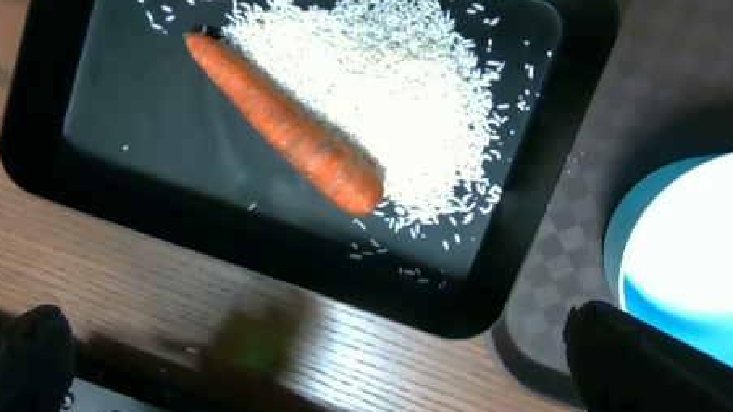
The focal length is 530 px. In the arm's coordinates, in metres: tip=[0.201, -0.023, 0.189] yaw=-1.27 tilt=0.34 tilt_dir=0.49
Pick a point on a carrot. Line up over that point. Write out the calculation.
Carrot: pixel (320, 154)
Where the gripper would land: (336, 173)
Offset right in the picture: about -0.008 m
Offset up in the picture: about 0.010 m
Picture right, in the arm's axes = (cos(yaw), sin(yaw)) = (cos(-1.27), sin(-1.27)) = (0.296, -0.955)
Picture up, in the arm's axes = (-sin(yaw), cos(yaw)) = (0.955, 0.296)
Move = offset right * picture right + offset up * picture up = -0.008 * (0.296, -0.955) + 0.010 * (0.955, 0.296) = (0.007, 0.011) m
Target = tip + move = (0.201, -0.023) + (0.007, 0.011) = (0.208, -0.012) m
Length of the move = sqrt(0.007^2 + 0.011^2) = 0.013 m
Lined up already (within 0.02 m)? 0.013 < 0.02, so yes
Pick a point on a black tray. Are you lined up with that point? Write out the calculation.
Black tray: pixel (155, 186)
Where the gripper would land: (336, 173)
Offset right in the picture: about -0.105 m
Offset up in the picture: about -0.015 m
Picture right, in the arm's axes = (cos(yaw), sin(yaw)) = (cos(-1.27), sin(-1.27)) = (0.296, -0.955)
Picture up, in the arm's axes = (-sin(yaw), cos(yaw)) = (0.955, 0.296)
Move = offset right * picture right + offset up * picture up = -0.105 * (0.296, -0.955) + (-0.015) * (0.955, 0.296) = (-0.045, 0.096) m
Target = tip + move = (0.201, -0.023) + (-0.045, 0.096) = (0.156, 0.073) m
Length of the move = sqrt((-0.045)^2 + 0.096^2) = 0.106 m
Lined up (within 0.02 m)? 0.106 >= 0.02, so no
